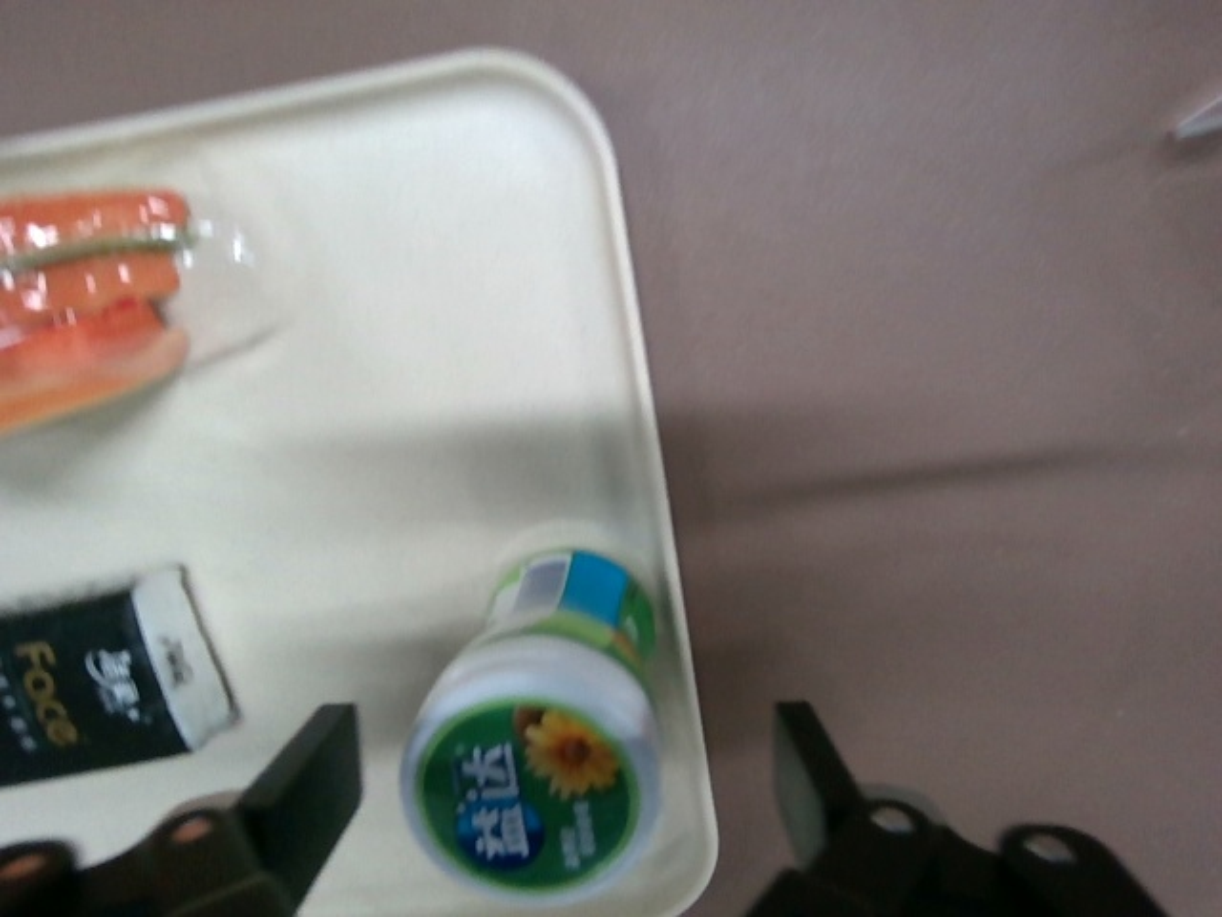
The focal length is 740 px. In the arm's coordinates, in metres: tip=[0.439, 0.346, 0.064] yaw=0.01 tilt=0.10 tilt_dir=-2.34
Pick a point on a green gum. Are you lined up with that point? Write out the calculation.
Green gum: at (543, 755)
Where the gripper would land: (573, 712)
Gap right in the picture ≈ -0.005 m
Gap up in the picture ≈ -0.004 m
Picture right, in the arm's axes = (cos(yaw), sin(yaw)) = (cos(0.01), sin(0.01)) = (1.000, 0.010)
Picture up, in the arm's axes = (-sin(yaw), cos(yaw)) = (-0.010, 1.000)
Move = gap right × picture right + gap up × picture up = -0.005 × (1.000, 0.010) + (-0.004) × (-0.010, 1.000) = (-0.005, -0.004) m
Goal = tip + move = (0.439, 0.346) + (-0.005, -0.004) = (0.434, 0.342) m
Length of the move = √((-0.005)² + (-0.004)²) = 0.006 m
Lined up (within 0.02 m)? 0.006 < 0.02, so yes
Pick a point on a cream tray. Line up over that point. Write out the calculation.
Cream tray: at (382, 383)
Where the gripper would land: (573, 712)
Gap right in the picture ≈ -0.064 m
Gap up in the picture ≈ 0.063 m
Picture right, in the arm's axes = (cos(yaw), sin(yaw)) = (cos(0.01), sin(0.01)) = (1.000, 0.010)
Picture up, in the arm's axes = (-sin(yaw), cos(yaw)) = (-0.010, 1.000)
Move = gap right × picture right + gap up × picture up = -0.064 × (1.000, 0.010) + 0.063 × (-0.010, 1.000) = (-0.065, 0.062) m
Goal = tip + move = (0.439, 0.346) + (-0.065, 0.062) = (0.374, 0.408) m
Length of the move = √((-0.065)² + 0.062²) = 0.090 m
Lined up to begin with (within 0.02 m)? 0.090 ≥ 0.02, so no
